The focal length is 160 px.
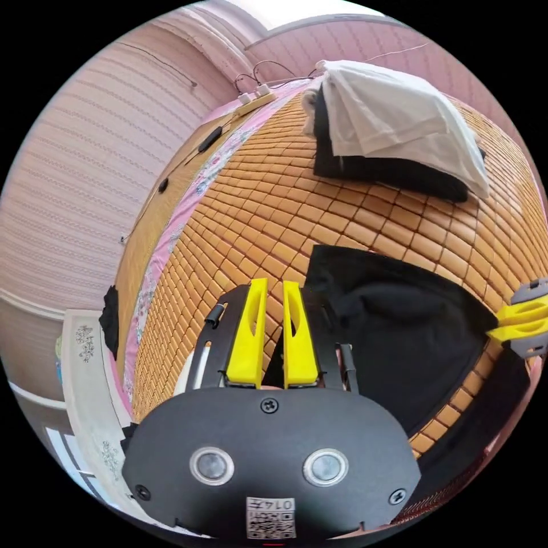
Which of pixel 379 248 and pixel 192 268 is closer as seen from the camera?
pixel 379 248

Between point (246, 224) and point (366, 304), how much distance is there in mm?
309

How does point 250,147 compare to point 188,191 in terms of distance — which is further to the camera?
point 188,191

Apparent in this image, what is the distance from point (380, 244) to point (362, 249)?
0.107 feet

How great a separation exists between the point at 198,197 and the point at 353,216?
56.0 centimetres

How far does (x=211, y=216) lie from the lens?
1.487ft

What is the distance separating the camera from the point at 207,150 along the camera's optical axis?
0.657 meters

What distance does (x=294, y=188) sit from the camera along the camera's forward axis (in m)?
0.328

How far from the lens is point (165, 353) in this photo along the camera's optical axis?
0.436 m

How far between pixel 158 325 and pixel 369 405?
66.1cm

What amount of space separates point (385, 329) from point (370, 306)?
41mm

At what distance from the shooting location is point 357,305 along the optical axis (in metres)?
0.217

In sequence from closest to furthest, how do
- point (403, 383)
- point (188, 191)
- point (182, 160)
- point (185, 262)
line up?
point (403, 383), point (185, 262), point (188, 191), point (182, 160)

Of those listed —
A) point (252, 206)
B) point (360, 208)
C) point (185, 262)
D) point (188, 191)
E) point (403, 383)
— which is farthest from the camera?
point (188, 191)

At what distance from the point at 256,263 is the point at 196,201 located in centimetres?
42.8

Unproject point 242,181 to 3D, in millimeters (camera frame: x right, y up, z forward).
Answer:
(-98, 293, 424)

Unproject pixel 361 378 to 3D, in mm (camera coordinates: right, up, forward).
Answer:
(126, -145, 191)

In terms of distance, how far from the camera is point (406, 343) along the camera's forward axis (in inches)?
6.88

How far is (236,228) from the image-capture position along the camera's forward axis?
384mm

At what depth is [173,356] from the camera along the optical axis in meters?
0.413

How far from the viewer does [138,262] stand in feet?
2.554

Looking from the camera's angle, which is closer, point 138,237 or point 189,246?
point 189,246

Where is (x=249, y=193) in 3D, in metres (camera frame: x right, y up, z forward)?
(-0.069, 0.231, 0.394)
